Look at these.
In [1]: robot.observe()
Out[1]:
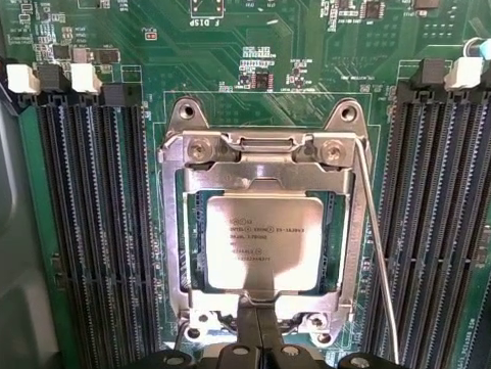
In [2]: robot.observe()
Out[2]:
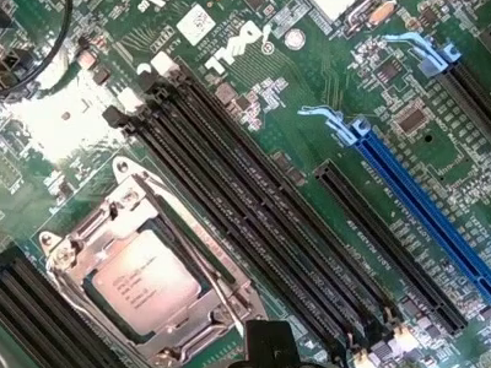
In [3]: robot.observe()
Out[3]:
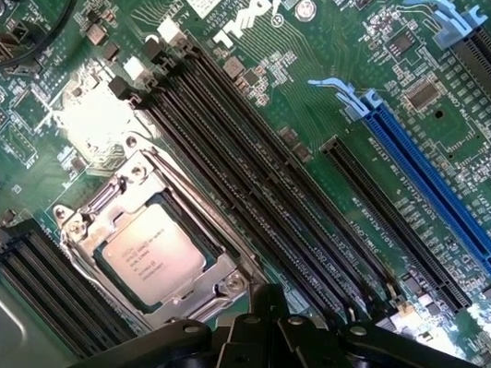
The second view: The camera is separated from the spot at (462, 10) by 0.187 m.
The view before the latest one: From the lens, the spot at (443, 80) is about 0.185 m away.
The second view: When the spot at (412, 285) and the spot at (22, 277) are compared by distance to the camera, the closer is the spot at (412, 285).
